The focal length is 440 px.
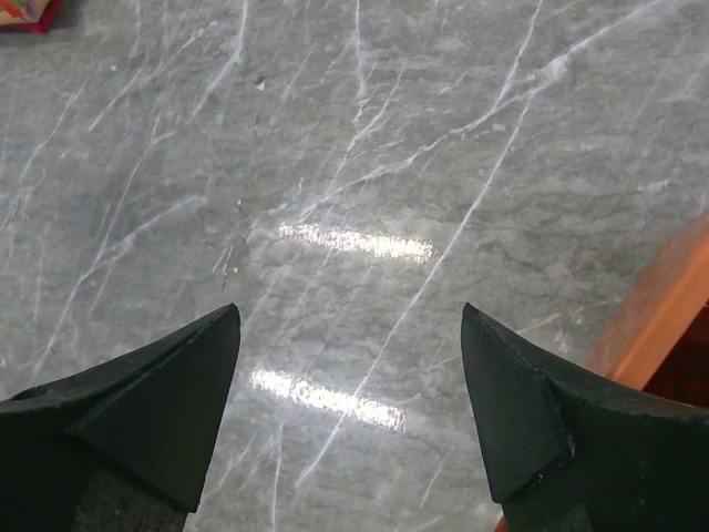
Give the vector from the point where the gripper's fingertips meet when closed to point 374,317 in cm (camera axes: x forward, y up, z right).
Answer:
(16.9, -2.1, 1.4)

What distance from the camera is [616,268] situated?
0.891 feet

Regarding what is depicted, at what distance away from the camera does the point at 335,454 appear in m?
0.316

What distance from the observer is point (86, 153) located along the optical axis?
0.429 metres

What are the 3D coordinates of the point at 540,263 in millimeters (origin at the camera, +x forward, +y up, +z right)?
(286, 0, 116)

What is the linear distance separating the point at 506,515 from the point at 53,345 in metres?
0.459

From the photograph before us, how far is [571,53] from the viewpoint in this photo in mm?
294

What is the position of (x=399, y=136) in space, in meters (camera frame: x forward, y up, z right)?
(0.327, 0.095, 0.027)

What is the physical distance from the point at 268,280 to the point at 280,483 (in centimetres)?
15.5

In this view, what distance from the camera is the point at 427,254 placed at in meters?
0.311

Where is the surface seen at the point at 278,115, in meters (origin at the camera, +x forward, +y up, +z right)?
(0.362, 0.123, -0.070)

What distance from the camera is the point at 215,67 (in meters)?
0.389

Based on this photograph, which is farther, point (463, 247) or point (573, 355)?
point (463, 247)

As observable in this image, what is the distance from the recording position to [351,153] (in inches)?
13.28

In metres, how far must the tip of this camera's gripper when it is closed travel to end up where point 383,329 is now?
0.169

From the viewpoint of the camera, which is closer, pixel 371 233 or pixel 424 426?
pixel 424 426

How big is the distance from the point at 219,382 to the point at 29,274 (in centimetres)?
42.8

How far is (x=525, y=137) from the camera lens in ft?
0.976

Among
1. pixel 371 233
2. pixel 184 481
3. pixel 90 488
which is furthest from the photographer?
pixel 371 233

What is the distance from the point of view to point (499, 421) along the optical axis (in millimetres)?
106

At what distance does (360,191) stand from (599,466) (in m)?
0.285

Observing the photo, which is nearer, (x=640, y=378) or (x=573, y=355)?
(x=640, y=378)

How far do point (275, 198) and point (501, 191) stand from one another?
0.575 feet

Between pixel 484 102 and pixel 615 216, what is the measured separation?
118 mm

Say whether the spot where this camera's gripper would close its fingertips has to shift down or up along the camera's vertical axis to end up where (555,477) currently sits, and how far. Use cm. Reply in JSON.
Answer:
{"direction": "down", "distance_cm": 1.9}

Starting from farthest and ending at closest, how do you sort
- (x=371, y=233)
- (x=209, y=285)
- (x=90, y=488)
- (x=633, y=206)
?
(x=209, y=285) > (x=371, y=233) > (x=633, y=206) > (x=90, y=488)

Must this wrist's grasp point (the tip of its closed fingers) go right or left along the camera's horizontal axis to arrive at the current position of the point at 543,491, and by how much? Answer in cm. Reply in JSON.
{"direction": "right", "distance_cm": 3.9}
